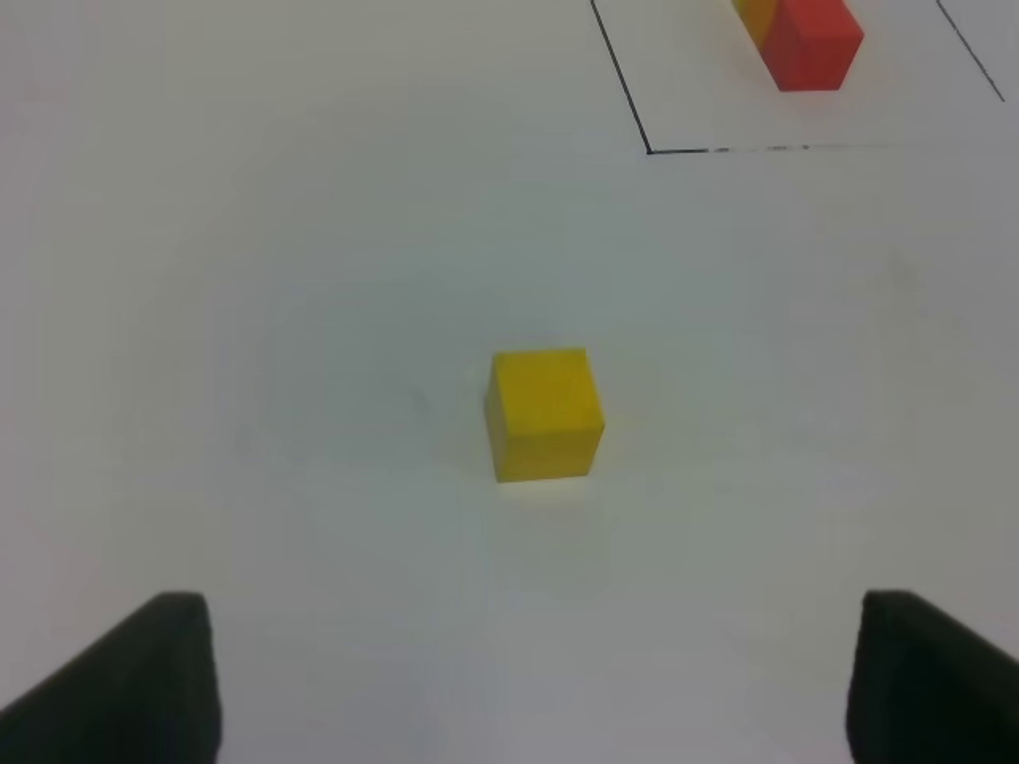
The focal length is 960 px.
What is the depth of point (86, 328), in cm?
41.8
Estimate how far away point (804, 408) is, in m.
0.442
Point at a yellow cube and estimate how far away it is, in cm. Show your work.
Position in the image: (543, 409)
Endpoints: (539, 352), (548, 477)
Size in pixels = sqrt((548 - 539)^2 + (477 - 352)^2) = 125 px
Physical size ≈ 5.2 cm
Depth = focal length * physical size / size in pixels = 960 * 5.2 / 125 = 39.9 cm
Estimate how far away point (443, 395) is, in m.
0.420
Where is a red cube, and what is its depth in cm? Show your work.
Position in the image: (808, 51)
Endpoints: (763, 45), (858, 45)
Size in pixels = 858 - 763 = 95 px
Physical size ≈ 5.8 cm
Depth = focal length * physical size / size in pixels = 960 * 5.8 / 95 = 58.6 cm
